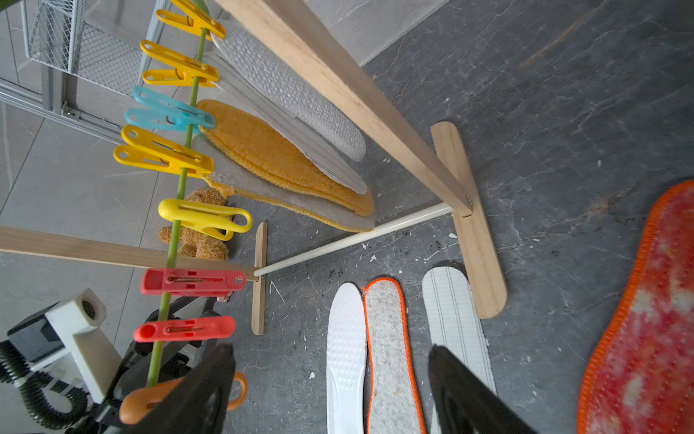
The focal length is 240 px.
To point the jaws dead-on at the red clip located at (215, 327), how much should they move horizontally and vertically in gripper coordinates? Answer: 7.5cm to the left; 3.8cm down.
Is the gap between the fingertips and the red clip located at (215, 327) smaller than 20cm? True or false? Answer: True.
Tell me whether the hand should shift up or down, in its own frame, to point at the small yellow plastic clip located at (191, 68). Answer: Up.
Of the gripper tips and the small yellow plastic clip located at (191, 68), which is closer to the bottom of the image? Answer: The gripper tips.
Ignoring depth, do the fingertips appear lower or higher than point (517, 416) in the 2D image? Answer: Higher.
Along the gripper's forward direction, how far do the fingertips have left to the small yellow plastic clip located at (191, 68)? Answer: 15.7cm.
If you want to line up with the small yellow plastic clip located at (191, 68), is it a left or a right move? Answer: Left.
